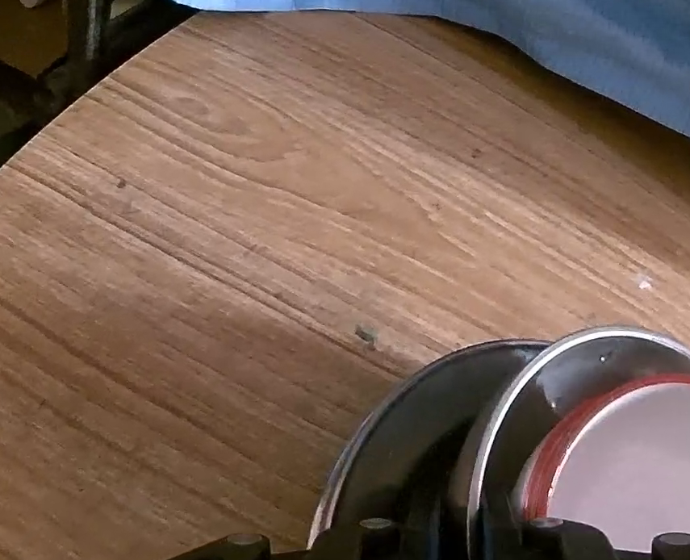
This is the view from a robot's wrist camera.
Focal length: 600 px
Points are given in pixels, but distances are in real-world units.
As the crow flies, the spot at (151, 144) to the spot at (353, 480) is 6.6 inches.
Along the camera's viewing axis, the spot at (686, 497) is 5.4 inches out.
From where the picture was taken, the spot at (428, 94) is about 12.4 inches away.
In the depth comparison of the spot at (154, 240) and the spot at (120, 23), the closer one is the spot at (154, 240).
